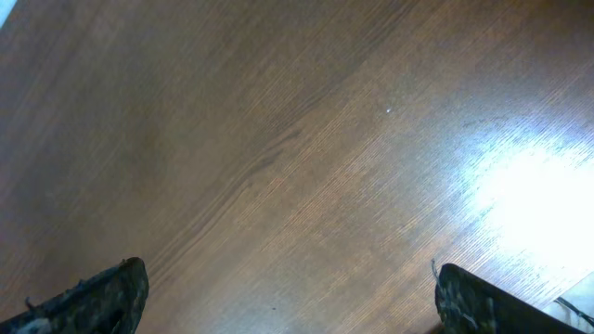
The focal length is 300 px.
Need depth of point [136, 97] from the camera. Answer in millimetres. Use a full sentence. In this image, the depth of point [136, 97] is roughly 418 mm.
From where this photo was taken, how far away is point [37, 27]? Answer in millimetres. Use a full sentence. Point [37, 27] is at a depth of 426 mm.
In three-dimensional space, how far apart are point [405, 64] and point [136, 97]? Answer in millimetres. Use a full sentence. The vector from point [405, 64] to point [136, 97] has a length of 359 mm.
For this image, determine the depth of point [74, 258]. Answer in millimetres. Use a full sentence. Point [74, 258] is at a depth of 467 mm.
